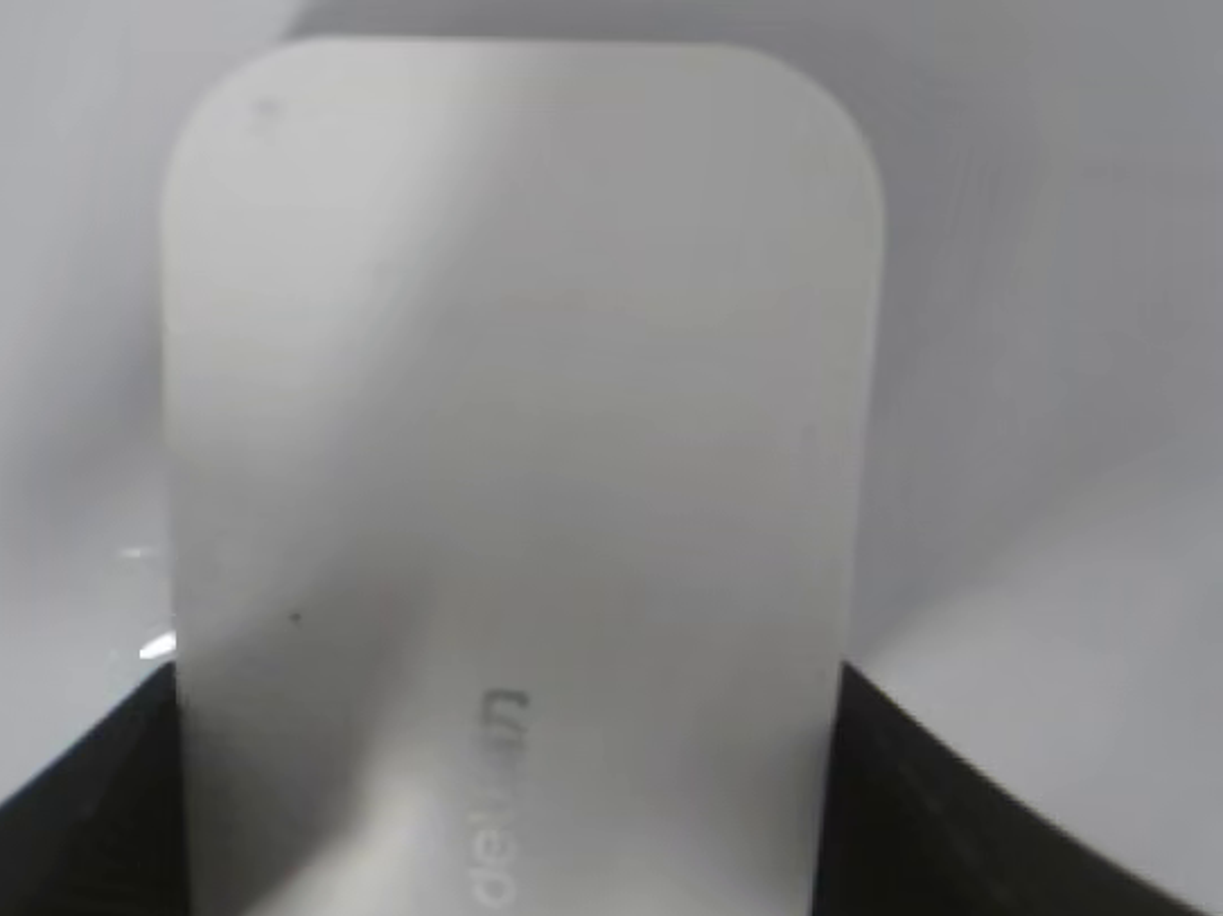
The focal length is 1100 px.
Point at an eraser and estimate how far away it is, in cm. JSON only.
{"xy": [515, 565], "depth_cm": 10.2}
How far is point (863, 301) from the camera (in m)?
0.10
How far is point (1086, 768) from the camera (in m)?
0.14
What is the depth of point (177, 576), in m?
0.10
